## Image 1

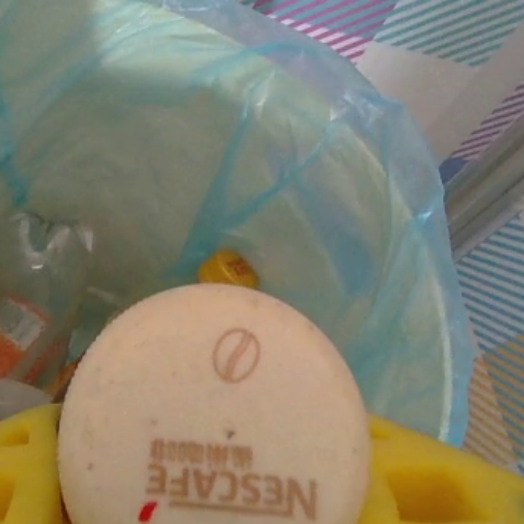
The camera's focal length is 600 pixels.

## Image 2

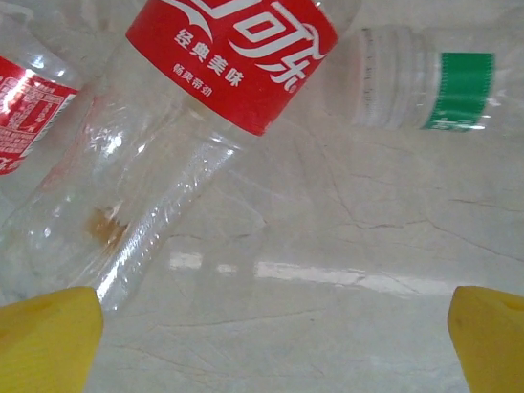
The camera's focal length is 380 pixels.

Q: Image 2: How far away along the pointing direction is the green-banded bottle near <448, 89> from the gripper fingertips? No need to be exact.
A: approx. 6 cm
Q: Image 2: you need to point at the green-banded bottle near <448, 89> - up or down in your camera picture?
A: up
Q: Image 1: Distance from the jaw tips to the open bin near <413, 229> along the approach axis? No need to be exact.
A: approx. 14 cm
